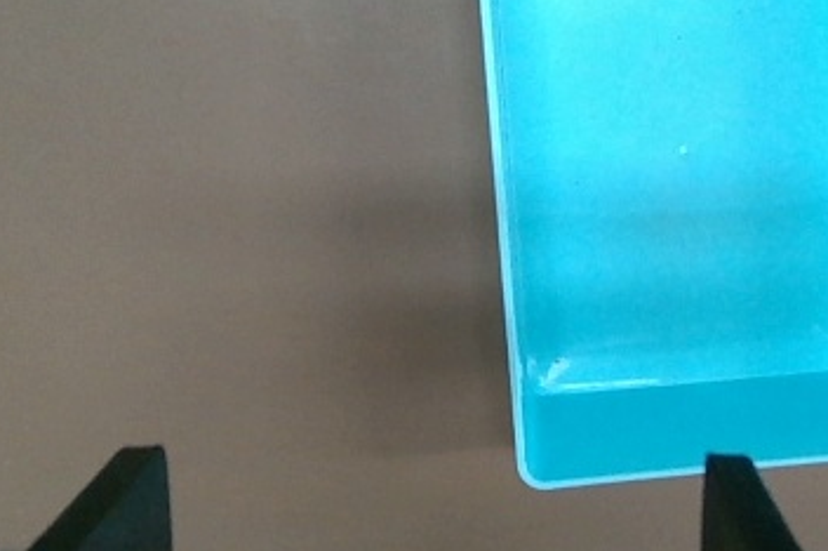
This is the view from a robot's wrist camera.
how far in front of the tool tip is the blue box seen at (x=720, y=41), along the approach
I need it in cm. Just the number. 40.8
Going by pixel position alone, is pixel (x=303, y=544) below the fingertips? yes
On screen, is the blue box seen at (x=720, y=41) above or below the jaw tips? above
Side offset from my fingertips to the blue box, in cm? right: 14.8
